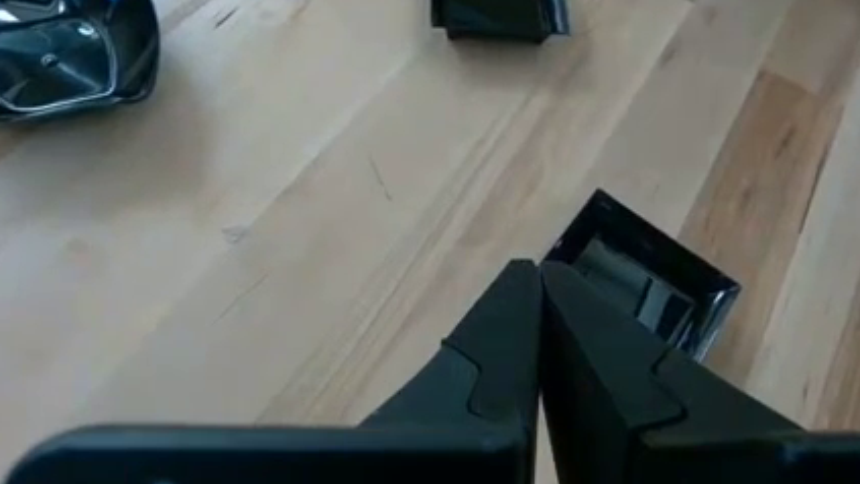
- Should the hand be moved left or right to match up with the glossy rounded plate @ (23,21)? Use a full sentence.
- To bring the tool in line with the glossy rounded plate @ (23,21), nudge it left.
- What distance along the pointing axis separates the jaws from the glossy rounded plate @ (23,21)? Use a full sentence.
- The fingertips would draw level with the glossy rounded plate @ (23,21) after a forward move of 6.1 inches.
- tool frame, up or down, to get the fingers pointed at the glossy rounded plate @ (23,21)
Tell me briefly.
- Move up.
